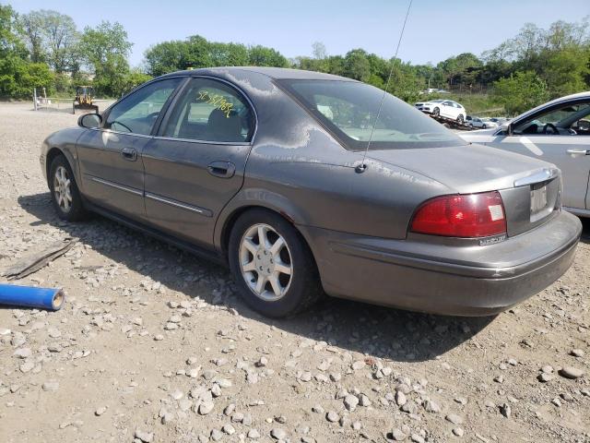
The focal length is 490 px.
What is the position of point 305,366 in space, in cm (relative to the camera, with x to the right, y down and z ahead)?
(6, 77, 262)

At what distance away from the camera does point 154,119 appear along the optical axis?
3.86 meters

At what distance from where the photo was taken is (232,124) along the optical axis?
328cm

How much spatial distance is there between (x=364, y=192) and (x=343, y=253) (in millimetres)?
350

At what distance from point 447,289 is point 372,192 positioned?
60 centimetres

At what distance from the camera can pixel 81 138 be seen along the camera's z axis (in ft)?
15.0

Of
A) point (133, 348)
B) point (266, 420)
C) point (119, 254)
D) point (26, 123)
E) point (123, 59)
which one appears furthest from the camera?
point (123, 59)

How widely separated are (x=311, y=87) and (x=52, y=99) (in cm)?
5211

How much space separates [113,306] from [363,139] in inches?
76.8

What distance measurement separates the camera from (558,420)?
2230 millimetres

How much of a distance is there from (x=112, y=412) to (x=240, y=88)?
83.5 inches

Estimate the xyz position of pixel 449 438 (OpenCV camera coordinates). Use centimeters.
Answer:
(66, 93, 211)

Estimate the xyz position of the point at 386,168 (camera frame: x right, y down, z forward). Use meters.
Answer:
(0.47, -0.27, 2.52)

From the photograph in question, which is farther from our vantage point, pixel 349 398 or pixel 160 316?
pixel 160 316

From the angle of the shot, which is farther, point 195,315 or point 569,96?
point 569,96

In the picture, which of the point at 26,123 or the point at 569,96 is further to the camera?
the point at 26,123

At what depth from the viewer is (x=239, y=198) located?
3.04m

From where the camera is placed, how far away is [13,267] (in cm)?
373

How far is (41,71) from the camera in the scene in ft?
176

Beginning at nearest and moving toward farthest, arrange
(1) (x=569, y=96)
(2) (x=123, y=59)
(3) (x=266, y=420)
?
(3) (x=266, y=420) → (1) (x=569, y=96) → (2) (x=123, y=59)

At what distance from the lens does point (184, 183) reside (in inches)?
134

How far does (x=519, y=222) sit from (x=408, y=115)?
1191 mm

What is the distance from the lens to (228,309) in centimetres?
320
